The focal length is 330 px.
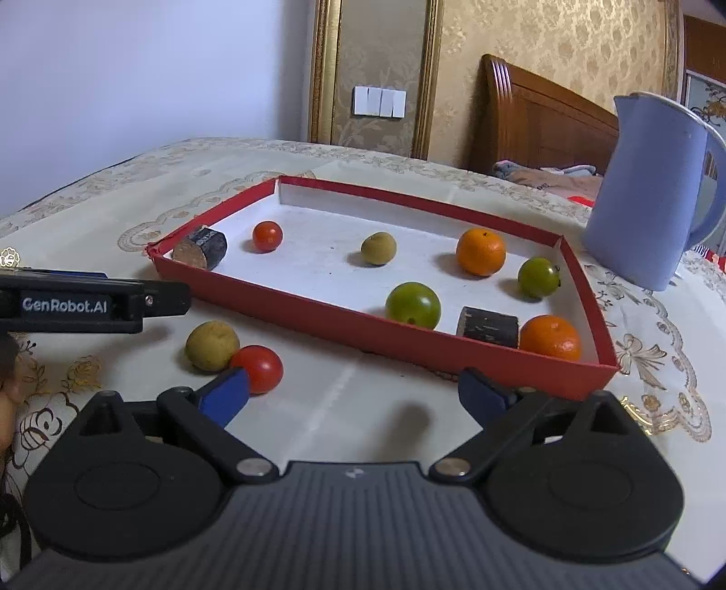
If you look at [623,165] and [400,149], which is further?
[400,149]

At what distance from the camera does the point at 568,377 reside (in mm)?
156

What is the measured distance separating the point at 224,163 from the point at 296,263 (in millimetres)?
369

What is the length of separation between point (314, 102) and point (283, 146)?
0.300 m

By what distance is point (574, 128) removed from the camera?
46.82 inches

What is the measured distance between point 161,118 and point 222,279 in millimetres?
847

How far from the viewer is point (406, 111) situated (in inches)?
38.45

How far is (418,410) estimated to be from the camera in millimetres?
165

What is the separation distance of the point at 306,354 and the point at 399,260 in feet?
0.426

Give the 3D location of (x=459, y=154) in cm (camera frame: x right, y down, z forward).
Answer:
(40.3, -50.6, 116.8)

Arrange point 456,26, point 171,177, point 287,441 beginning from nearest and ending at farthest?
point 287,441, point 171,177, point 456,26

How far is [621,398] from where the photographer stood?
0.166 meters

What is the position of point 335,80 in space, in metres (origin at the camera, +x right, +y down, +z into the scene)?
(-0.051, -0.598, 0.847)

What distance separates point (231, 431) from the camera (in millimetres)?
145

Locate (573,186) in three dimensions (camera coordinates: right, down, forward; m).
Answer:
(0.802, -0.367, 1.003)

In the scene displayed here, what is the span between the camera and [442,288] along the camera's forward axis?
256mm

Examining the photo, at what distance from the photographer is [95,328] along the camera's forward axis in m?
0.106

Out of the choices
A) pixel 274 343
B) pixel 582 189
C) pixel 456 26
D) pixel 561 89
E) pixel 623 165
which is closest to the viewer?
pixel 274 343

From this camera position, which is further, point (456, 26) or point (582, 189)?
point (582, 189)

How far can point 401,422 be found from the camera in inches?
6.25

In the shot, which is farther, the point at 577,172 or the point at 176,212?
the point at 577,172

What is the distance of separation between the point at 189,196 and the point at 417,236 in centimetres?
29.2

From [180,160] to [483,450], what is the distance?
2.223 ft
